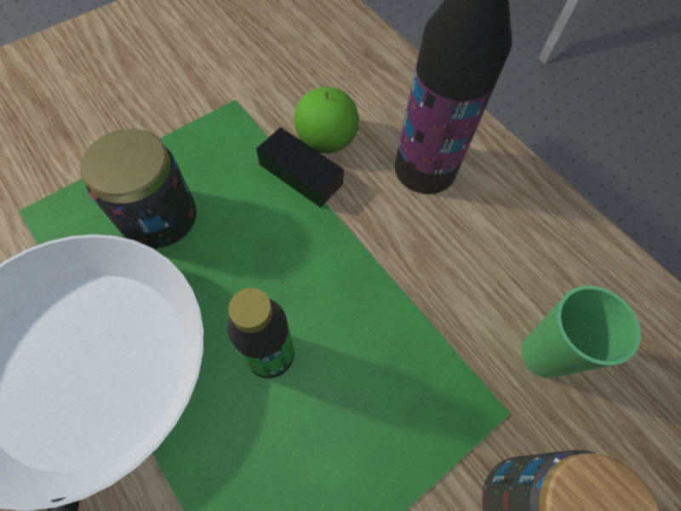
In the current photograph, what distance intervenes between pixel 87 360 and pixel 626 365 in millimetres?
531

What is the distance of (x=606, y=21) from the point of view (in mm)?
1691

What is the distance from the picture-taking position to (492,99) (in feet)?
4.944

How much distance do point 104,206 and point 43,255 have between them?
92 mm

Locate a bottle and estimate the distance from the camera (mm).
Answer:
(260,333), 344 mm

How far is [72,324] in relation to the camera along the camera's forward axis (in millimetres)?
459

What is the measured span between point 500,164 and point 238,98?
345mm

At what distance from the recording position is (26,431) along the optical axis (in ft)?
1.362

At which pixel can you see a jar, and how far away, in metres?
(139,187), 0.412 metres

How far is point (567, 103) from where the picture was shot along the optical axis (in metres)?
1.509

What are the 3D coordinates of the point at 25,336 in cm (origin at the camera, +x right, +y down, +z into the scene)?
(-30.8, 8.0, 45.2)

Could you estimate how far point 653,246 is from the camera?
128.4 centimetres

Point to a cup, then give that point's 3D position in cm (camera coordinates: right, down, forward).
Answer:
(587,330), at (22.9, 6.9, 42.8)

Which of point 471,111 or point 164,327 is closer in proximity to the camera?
point 471,111

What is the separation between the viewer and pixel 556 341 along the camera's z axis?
0.381 meters

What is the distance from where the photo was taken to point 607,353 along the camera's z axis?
397 millimetres

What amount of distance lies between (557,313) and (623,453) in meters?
0.169

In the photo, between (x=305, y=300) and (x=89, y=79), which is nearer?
(x=305, y=300)

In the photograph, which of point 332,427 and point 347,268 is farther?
point 347,268

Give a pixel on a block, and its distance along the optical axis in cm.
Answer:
[300, 166], 51.9 cm

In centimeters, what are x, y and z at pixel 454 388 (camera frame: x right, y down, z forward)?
(11.0, 12.9, 44.7)
